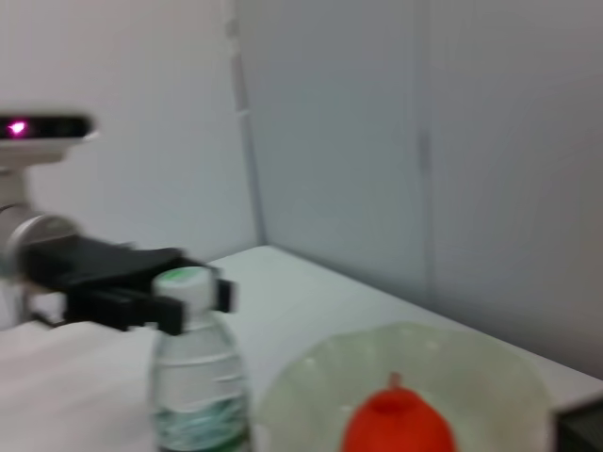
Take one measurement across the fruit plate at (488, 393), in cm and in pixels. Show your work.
Real size ~ 21.1 cm
Edges: (271, 387), (545, 387)
Size in the image = 545 - 271 = 274 px
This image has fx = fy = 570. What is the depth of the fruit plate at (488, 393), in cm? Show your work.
Depth = focal length * real size / size in the image = 570 * 21.1 / 274 = 43.9 cm
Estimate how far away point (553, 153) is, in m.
0.529
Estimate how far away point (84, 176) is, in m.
0.823
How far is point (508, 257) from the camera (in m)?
0.605
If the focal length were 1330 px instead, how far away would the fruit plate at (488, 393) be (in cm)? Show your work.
Depth = focal length * real size / size in the image = 1330 * 21.1 / 274 = 102.4 cm
